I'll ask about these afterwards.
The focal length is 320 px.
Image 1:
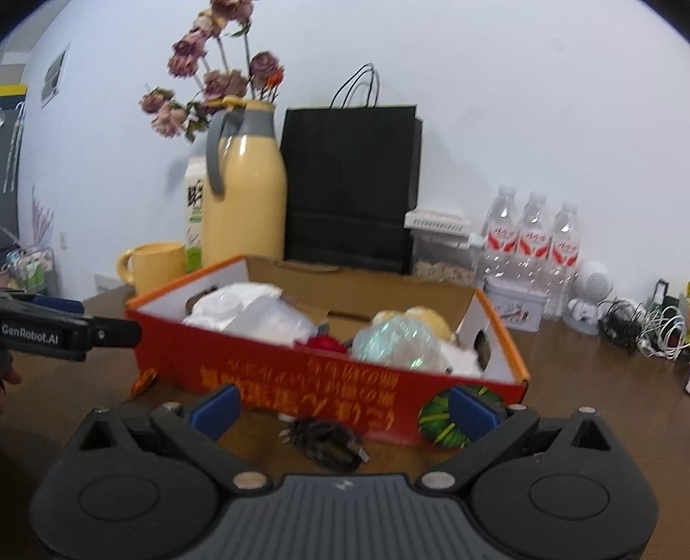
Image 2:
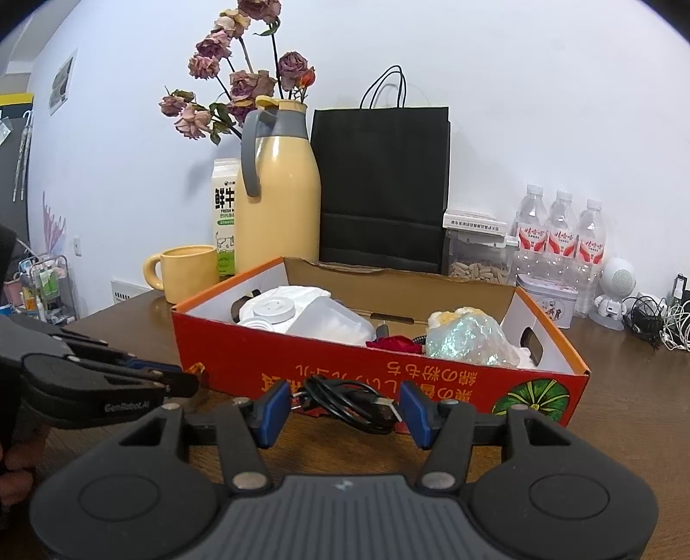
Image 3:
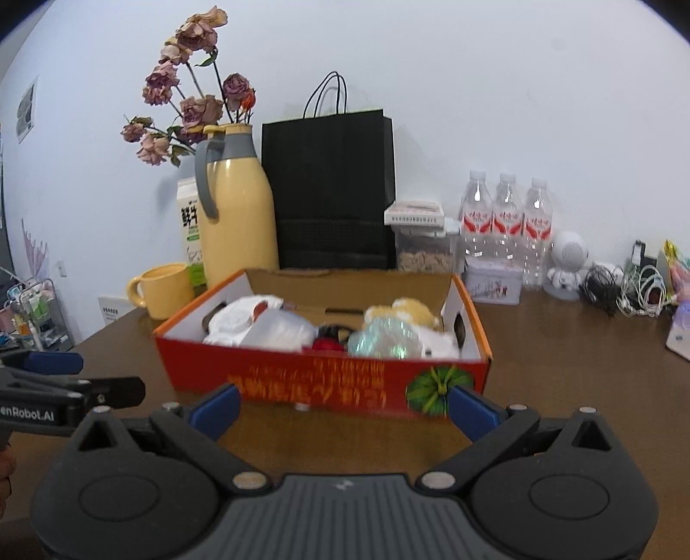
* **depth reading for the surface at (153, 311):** 48.9 cm
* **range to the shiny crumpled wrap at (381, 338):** 25.8 cm
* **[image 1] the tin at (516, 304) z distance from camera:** 44.9 cm
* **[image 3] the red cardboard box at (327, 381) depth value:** 27.0 cm
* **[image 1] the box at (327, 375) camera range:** 20.5 cm
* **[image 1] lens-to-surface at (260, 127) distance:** 41.8 cm
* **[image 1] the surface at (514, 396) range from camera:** 18.3 cm
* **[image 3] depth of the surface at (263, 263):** 52.4 cm
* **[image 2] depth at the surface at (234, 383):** 24.5 cm
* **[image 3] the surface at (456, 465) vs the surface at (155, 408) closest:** the surface at (456, 465)
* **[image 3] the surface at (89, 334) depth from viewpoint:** 124.7 cm
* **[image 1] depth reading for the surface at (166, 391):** 24.5 cm
